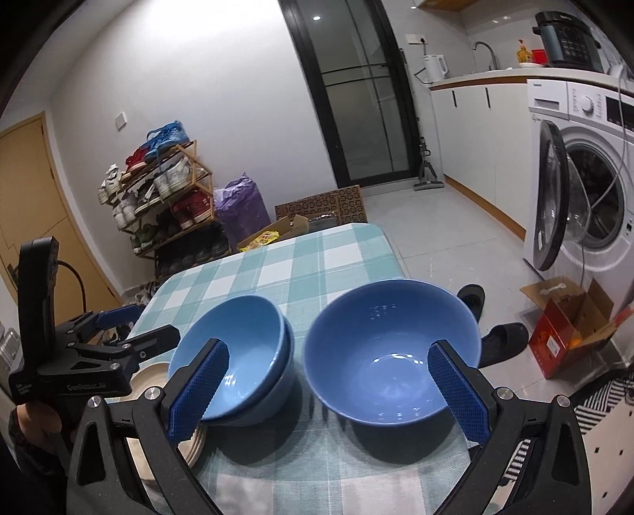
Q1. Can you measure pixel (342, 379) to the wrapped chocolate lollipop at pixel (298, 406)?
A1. not found

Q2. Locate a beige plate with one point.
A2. (155, 380)

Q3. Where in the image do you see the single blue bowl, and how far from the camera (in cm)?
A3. (388, 357), 27.9 cm

